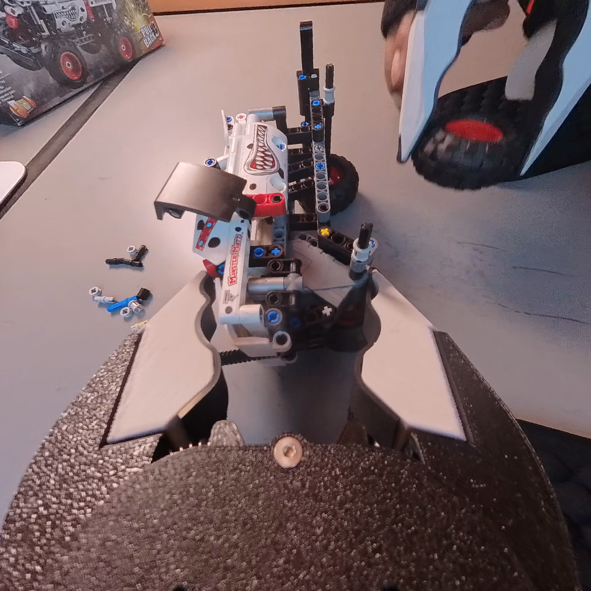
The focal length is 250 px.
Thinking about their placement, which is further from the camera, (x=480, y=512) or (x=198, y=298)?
(x=198, y=298)

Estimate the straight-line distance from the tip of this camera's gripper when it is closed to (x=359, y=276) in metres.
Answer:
0.047

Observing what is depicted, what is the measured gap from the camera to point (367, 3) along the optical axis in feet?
1.399

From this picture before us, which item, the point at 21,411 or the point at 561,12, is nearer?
the point at 561,12

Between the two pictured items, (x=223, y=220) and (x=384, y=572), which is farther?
(x=223, y=220)

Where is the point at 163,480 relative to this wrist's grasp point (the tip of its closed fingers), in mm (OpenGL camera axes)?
(-25, -50, 105)

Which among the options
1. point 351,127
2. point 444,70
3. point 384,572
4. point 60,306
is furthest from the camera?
point 351,127

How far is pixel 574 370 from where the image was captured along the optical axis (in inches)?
5.94

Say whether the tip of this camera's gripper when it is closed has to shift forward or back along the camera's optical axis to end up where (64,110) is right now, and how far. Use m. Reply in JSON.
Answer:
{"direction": "forward", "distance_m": 0.195}

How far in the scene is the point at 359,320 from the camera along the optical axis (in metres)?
0.135

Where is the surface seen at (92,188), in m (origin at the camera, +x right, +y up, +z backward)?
(-0.218, 0.115, -0.266)

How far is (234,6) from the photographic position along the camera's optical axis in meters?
0.458

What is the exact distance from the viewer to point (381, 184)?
0.769ft

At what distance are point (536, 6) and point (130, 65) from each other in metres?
0.517

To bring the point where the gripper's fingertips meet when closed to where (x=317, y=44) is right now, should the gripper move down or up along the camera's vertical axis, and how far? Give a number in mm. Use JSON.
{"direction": "up", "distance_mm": 364}

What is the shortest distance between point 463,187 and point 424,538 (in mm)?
161

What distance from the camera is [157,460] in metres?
0.055

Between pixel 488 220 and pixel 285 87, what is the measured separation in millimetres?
299

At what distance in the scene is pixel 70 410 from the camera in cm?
6.3

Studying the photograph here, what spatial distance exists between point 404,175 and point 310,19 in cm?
40.0

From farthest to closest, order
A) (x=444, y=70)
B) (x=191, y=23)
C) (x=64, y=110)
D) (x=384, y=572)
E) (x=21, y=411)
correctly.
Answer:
1. (x=191, y=23)
2. (x=64, y=110)
3. (x=21, y=411)
4. (x=444, y=70)
5. (x=384, y=572)

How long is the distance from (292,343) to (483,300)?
148mm

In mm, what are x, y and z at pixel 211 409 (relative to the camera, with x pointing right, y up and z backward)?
(-23, -31, -68)

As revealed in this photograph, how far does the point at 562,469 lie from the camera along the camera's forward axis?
0.116 meters

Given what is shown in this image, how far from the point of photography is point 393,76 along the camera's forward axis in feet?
0.502

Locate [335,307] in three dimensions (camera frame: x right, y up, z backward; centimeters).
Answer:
(1.9, -0.6, -11.6)

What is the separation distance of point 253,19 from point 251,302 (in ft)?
1.936
